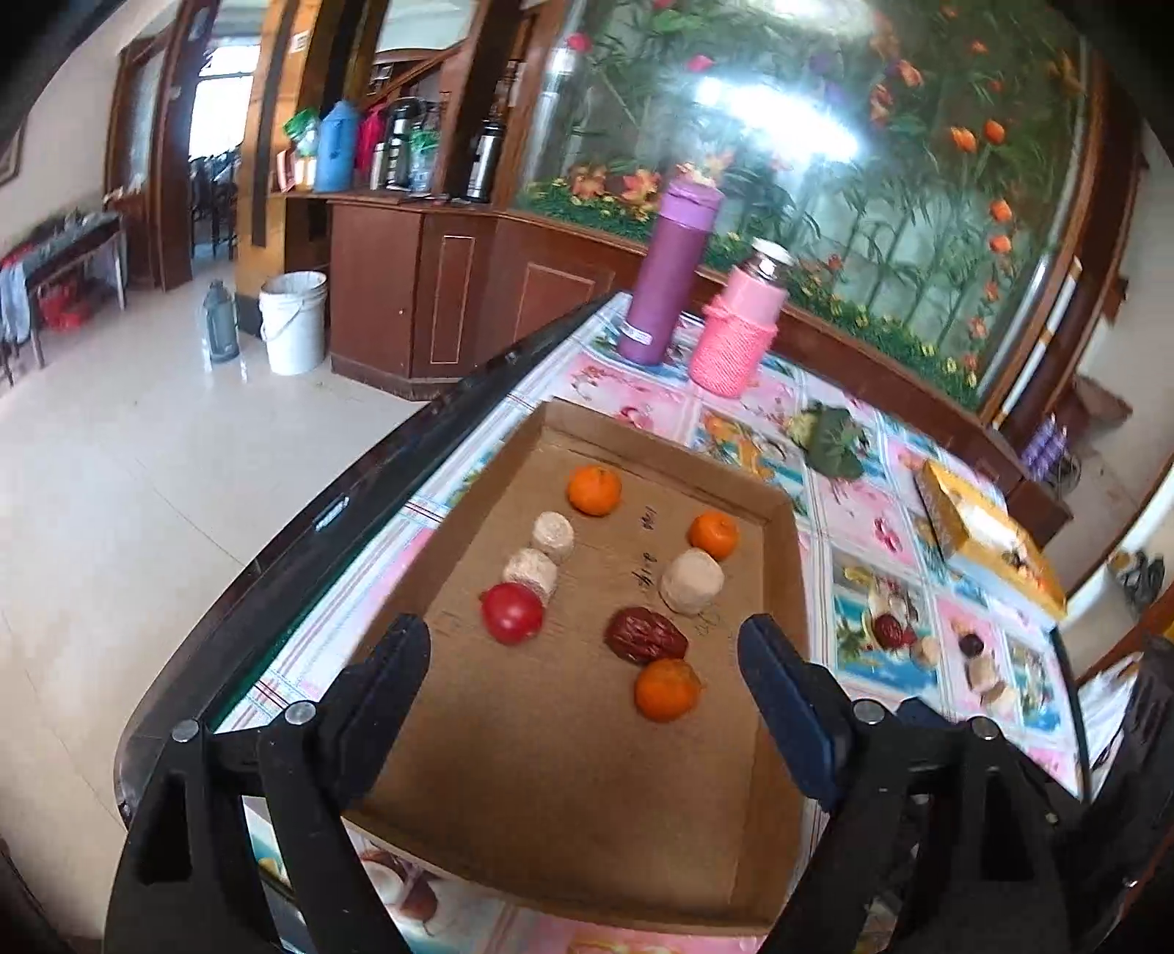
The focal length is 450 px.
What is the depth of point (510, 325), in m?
1.467
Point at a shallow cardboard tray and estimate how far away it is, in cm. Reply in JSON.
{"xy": [789, 588], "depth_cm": 26.9}
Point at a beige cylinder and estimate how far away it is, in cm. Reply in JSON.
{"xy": [692, 582], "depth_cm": 24.5}
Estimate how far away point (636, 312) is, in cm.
48.1
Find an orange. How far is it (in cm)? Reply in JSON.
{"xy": [666, 688], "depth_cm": 19.8}
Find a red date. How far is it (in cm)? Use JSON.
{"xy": [646, 635], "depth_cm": 22.0}
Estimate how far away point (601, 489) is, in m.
0.289
